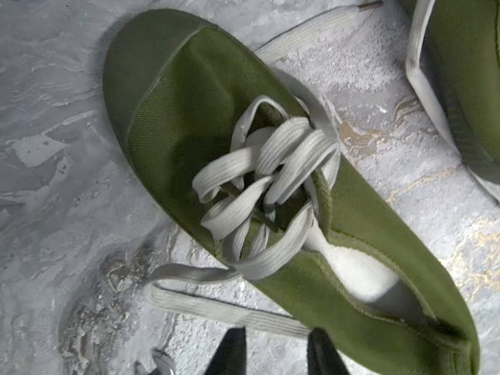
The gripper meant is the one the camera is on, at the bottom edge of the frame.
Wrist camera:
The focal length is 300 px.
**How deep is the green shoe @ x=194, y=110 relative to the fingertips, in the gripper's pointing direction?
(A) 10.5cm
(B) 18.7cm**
(A)

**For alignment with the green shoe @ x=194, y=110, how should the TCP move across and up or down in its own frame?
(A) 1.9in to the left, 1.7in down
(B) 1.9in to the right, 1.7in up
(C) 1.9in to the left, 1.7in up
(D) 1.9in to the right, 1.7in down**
(C)

